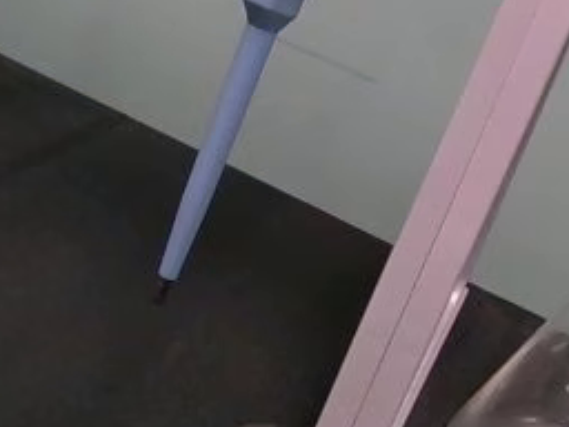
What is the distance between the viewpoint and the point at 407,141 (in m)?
0.712

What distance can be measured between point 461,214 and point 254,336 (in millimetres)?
142

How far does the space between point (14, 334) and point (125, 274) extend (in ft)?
0.186

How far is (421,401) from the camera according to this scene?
35.9 cm

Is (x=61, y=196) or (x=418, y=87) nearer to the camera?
(x=61, y=196)

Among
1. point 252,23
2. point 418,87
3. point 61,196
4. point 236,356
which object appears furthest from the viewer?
point 418,87

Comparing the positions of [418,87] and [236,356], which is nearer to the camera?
[236,356]

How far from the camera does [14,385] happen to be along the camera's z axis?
0.317 m

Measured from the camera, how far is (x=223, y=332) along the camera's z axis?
1.196 ft

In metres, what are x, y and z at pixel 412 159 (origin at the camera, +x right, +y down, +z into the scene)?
(0.107, -0.045, 0.717)

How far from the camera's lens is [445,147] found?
24.9 centimetres

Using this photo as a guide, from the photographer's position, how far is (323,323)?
15.19 inches

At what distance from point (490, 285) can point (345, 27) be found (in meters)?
0.244

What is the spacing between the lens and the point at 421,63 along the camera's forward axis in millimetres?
681

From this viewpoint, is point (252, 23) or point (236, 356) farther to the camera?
point (236, 356)

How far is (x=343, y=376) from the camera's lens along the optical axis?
272mm

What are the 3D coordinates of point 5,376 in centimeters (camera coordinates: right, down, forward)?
(-9.4, 5.5, 32.0)

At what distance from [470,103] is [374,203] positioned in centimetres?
50.6

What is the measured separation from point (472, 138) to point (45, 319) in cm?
18.4

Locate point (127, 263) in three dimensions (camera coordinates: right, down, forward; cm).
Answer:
(-6.5, 2.1, 38.7)

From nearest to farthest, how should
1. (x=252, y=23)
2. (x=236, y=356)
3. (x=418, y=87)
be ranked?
(x=252, y=23), (x=236, y=356), (x=418, y=87)

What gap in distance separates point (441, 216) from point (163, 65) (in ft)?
1.897

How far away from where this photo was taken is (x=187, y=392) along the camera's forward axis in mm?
333
